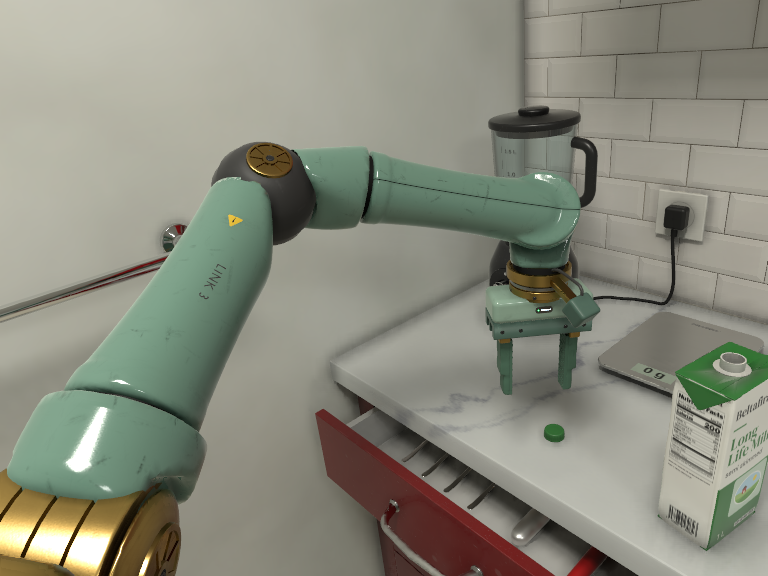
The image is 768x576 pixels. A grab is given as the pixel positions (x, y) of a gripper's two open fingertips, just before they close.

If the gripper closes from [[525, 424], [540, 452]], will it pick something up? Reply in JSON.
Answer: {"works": false, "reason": "misses"}

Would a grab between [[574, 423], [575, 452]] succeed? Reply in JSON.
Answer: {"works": false, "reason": "misses"}

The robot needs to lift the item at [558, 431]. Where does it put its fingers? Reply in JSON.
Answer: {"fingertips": [[536, 433], [572, 437]]}

